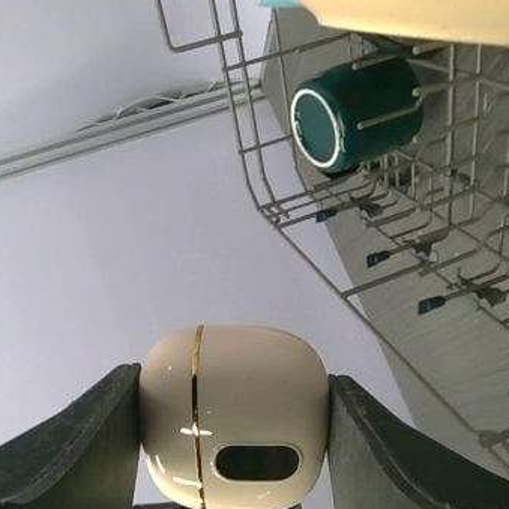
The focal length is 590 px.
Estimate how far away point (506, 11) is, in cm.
20.4
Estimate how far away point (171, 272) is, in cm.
93.2
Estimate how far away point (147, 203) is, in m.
0.953
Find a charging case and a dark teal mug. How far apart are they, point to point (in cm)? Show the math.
Charging case: at (234, 440), depth ≈ 13.4 cm
Dark teal mug: at (356, 117), depth ≈ 48.0 cm
Offset in the image plane ≈ 21.4 cm
Depth offset = 48.0 − 13.4 = 34.6 cm
Distance = √(offset in the image plane² + depth offset²) = √(21.4² + 34.6²) = 40.7 cm
